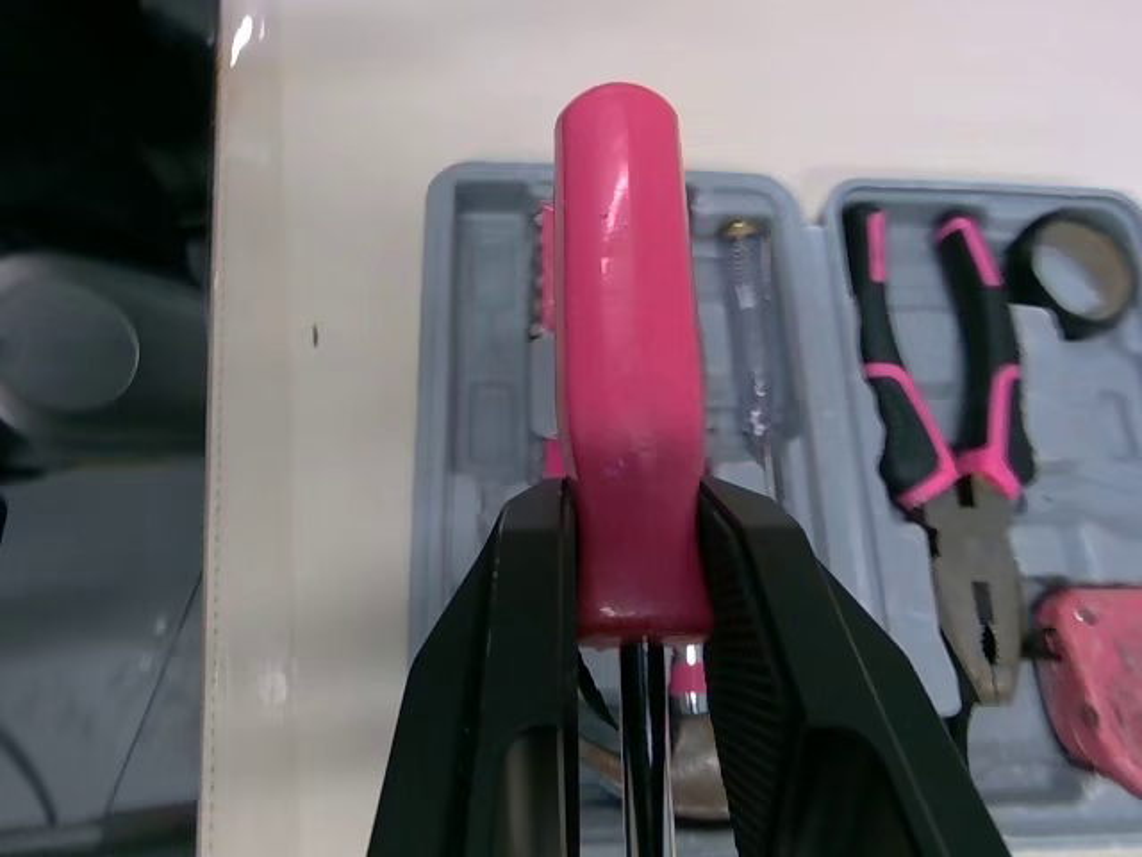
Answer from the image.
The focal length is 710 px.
If this image were split down the middle into two tiles, which tile would lack the tape roll at (1067, 266), right or left?
[1] left [2] right
Answer: [1] left
Turning the picture a quarter turn clockwise, is the tape roll at (1067, 266) then below or above the dimpled pink handle at (628, 365)?
[1] above [2] below
Answer: [2] below
